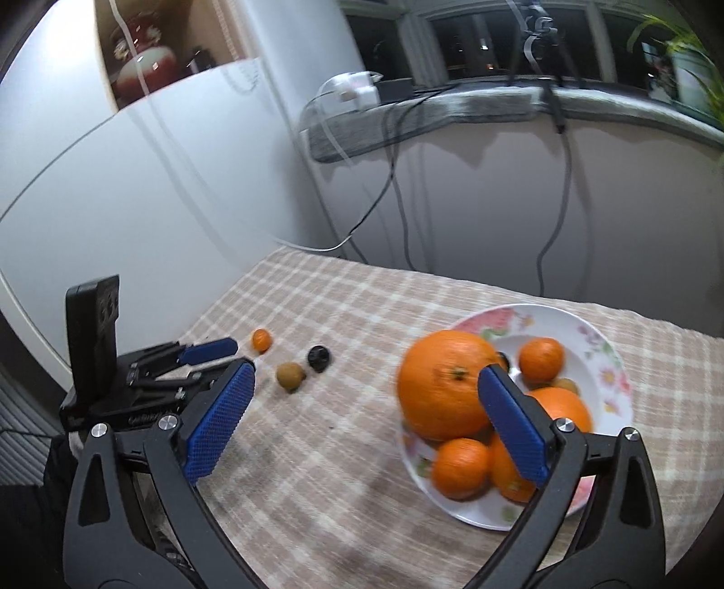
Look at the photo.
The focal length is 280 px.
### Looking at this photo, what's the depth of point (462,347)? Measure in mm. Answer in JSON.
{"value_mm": 160}

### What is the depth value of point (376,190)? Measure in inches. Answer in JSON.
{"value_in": 20}

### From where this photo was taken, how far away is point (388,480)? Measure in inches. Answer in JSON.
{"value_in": 7}

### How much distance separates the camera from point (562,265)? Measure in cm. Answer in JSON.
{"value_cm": 37}

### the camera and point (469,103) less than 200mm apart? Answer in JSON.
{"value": false}

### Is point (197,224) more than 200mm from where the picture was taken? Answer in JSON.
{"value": true}

